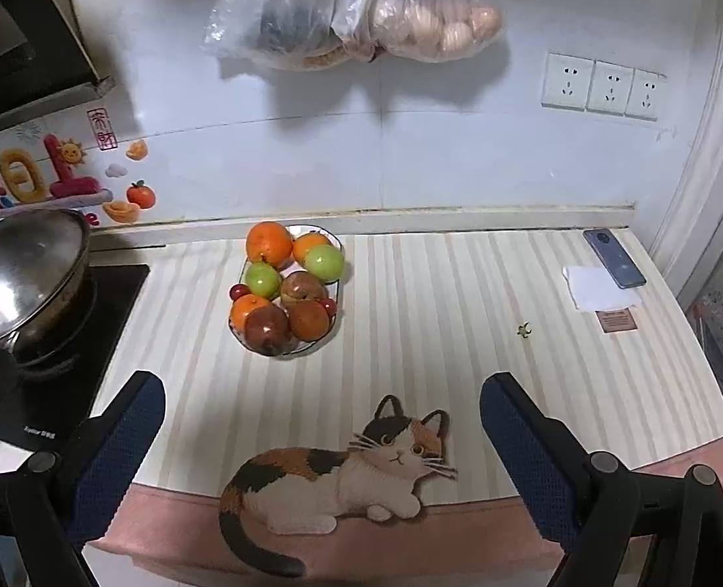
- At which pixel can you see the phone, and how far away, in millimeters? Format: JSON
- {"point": [614, 257], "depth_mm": 671}
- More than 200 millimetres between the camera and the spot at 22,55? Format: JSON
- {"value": true}
